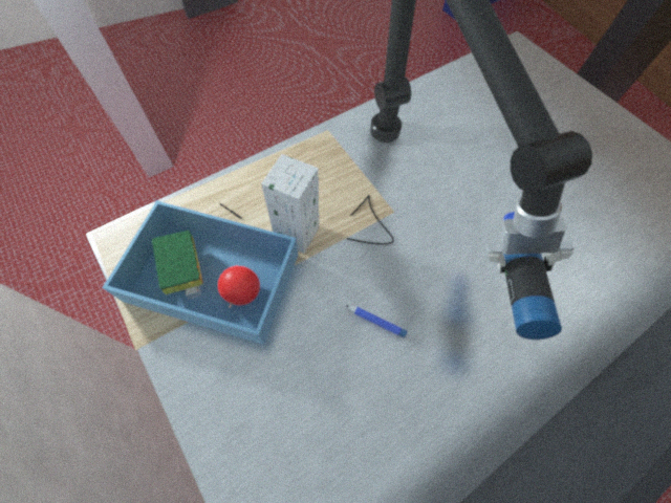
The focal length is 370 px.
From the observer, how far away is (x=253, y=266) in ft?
2.56

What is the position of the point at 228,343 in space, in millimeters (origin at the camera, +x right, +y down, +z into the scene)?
(-204, 174, 709)

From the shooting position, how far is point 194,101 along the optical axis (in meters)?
2.18

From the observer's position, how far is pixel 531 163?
44.4 cm

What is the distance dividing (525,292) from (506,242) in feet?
0.26

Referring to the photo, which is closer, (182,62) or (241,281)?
(241,281)

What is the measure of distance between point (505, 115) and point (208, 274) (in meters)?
0.60

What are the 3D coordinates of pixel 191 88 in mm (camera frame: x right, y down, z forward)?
(-860, -973, 2224)

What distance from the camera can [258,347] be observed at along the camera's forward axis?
70.7 cm

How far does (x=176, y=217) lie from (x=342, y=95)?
172.4 cm

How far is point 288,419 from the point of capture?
652 mm

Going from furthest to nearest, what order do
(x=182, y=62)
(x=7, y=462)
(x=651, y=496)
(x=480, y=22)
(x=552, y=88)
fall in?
(x=182, y=62) → (x=552, y=88) → (x=7, y=462) → (x=480, y=22) → (x=651, y=496)

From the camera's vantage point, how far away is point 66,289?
1.63m

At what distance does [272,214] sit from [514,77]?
447 millimetres

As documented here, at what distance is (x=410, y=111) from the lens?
3.296 feet

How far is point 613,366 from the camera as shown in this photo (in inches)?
27.07

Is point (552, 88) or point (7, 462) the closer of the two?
point (7, 462)

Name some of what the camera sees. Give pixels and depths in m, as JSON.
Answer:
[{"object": "marker", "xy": [379, 321], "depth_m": 0.722}, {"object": "sponge", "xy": [176, 262], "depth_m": 0.715}, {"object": "box", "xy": [293, 199], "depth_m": 0.629}, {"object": "bottle", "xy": [531, 296], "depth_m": 0.548}]
